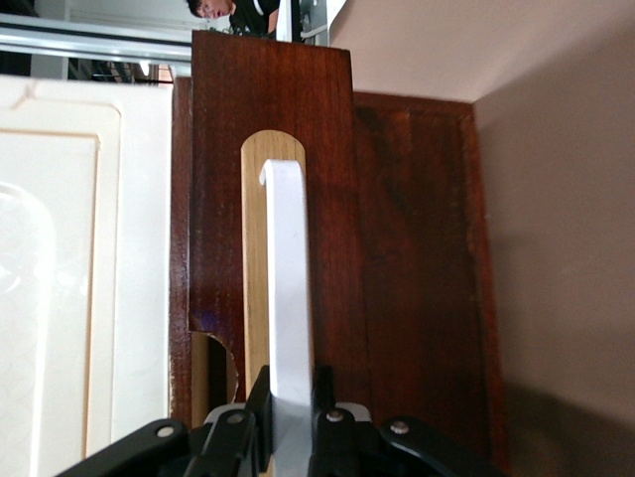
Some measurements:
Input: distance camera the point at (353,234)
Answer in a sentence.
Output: The distance between the lens and the point at (353,234) is 0.181 m.
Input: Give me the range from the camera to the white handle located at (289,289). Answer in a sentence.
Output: The estimated depth of the white handle located at (289,289) from the camera is 0.140 m.
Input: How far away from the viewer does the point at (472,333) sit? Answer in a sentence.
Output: The distance between the camera and the point at (472,333) comes out to 0.252 m.
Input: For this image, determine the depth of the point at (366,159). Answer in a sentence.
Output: Along the camera's viewing axis, the point at (366,159) is 0.251 m out.
